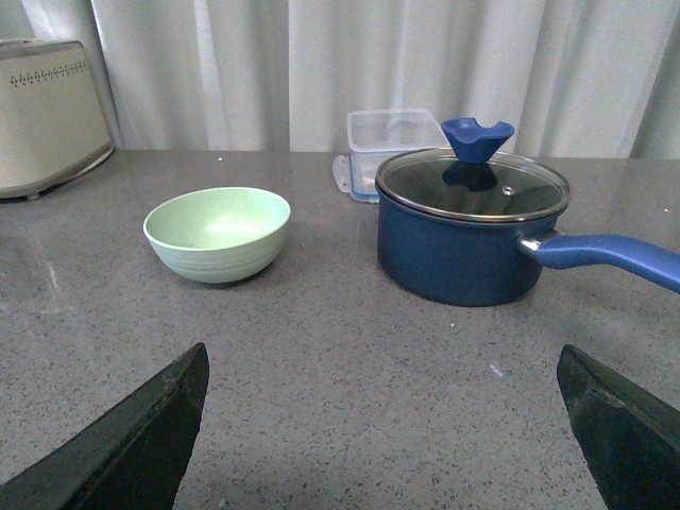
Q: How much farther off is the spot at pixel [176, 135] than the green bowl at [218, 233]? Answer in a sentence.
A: The camera's distance to the spot at pixel [176, 135] is greater than its distance to the green bowl at [218, 233] by 31.1 centimetres.
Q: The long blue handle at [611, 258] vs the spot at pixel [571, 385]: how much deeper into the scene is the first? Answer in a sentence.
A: Relative to the spot at pixel [571, 385], the long blue handle at [611, 258] is further back by 17.2 centimetres.
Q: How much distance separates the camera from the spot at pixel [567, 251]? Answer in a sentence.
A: The camera depth at the spot at pixel [567, 251] is 29.0 centimetres.
